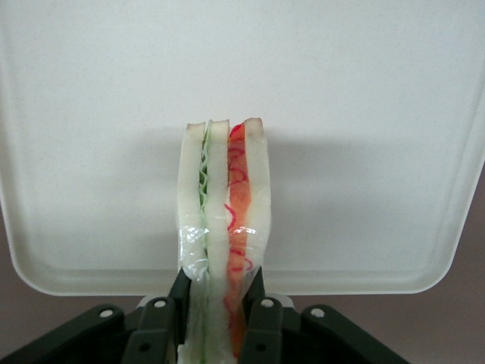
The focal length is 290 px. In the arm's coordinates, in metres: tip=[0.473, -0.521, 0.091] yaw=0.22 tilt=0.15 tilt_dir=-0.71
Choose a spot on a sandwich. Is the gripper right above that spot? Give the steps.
Sandwich: at (225, 228)
Where the gripper would land: (222, 280)
Error right in the image ≈ 0.002 m
Error up in the image ≈ 0.041 m
Image right, in the arm's axes = (cos(yaw), sin(yaw)) = (cos(0.22), sin(0.22)) = (0.976, 0.218)
Image up, in the arm's axes = (-sin(yaw), cos(yaw)) = (-0.218, 0.976)
Move = error right × image right + error up × image up = 0.002 × (0.976, 0.218) + 0.041 × (-0.218, 0.976) = (-0.007, 0.040) m
Target = tip + move = (0.473, -0.521) + (-0.007, 0.040) = (0.466, -0.481) m
Length of the move = √((-0.007)² + 0.040²) = 0.041 m
Lined up (within 0.02 m)? 0.041 ≥ 0.02, so no
